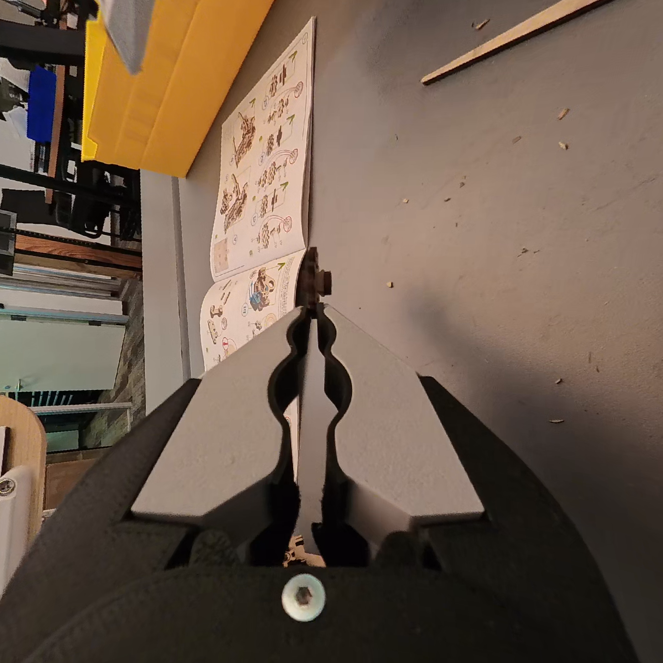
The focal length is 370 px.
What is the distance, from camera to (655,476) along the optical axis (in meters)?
0.10

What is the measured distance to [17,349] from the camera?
11.379 ft

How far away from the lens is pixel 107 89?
31.0cm

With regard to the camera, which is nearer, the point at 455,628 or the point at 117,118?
the point at 455,628

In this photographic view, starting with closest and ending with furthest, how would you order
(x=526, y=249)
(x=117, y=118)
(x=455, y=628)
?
(x=455, y=628) < (x=526, y=249) < (x=117, y=118)

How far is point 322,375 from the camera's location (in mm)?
210

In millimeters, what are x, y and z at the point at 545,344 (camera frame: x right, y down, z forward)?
(70, 5, 124)

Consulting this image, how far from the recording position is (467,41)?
157 millimetres

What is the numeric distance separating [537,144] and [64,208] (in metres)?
2.65

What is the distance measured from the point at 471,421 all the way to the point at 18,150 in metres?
6.25

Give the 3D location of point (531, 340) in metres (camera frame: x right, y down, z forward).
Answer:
(0.067, 0.004, 0.128)

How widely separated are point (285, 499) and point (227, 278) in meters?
0.19

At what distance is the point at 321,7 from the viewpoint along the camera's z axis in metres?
0.24

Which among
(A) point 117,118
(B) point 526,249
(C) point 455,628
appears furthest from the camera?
(A) point 117,118

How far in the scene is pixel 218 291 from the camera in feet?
1.02

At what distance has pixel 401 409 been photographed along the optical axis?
8.6cm

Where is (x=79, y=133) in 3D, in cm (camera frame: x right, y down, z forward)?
(-260.6, -201.7, 373.2)

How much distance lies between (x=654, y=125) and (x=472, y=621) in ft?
0.44

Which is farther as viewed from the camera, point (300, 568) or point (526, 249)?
point (526, 249)

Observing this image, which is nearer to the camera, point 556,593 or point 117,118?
point 556,593

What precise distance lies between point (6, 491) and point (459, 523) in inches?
13.14

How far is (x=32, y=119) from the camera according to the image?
1.78 metres

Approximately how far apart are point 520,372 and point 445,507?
3.14 inches
